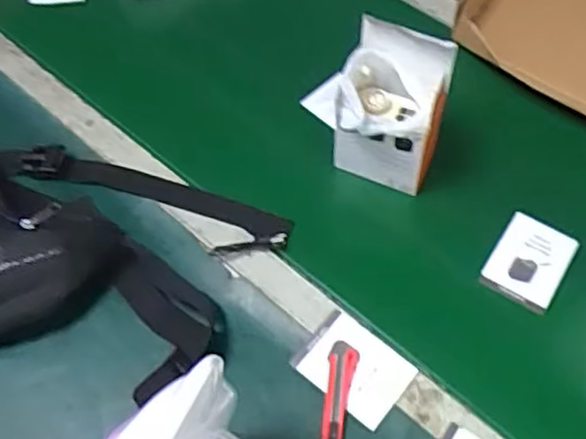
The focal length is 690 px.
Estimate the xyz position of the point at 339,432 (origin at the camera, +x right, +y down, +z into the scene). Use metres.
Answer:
(0.042, 0.190, 0.624)

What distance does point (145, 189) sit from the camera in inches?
30.74

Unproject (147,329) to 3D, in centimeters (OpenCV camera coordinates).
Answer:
(-14.0, 10.6, 68.4)

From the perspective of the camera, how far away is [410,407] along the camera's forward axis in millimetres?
635

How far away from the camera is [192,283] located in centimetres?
70.4

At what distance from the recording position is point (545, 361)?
2.252 ft

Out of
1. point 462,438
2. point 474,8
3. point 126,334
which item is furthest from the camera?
point 474,8

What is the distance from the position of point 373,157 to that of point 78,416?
38.4 cm

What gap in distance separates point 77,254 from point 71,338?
0.080 metres

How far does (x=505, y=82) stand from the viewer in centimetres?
79.4

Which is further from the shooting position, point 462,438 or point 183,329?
point 183,329

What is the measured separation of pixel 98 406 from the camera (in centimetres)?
64.8

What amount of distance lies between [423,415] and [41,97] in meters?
0.584

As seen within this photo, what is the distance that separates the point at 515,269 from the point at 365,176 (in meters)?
0.197

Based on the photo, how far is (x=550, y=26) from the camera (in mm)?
899

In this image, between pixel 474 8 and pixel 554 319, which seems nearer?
pixel 554 319

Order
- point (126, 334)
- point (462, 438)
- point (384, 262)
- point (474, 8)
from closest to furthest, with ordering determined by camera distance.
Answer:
point (462, 438) → point (126, 334) → point (384, 262) → point (474, 8)

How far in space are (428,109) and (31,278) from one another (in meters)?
0.416

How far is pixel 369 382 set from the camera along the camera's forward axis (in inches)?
25.43

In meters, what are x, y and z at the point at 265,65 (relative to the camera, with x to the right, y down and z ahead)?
(-0.035, -0.199, 0.888)

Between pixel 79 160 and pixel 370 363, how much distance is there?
0.407 m

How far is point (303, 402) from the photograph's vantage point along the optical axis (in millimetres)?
641

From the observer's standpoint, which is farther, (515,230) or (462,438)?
(515,230)
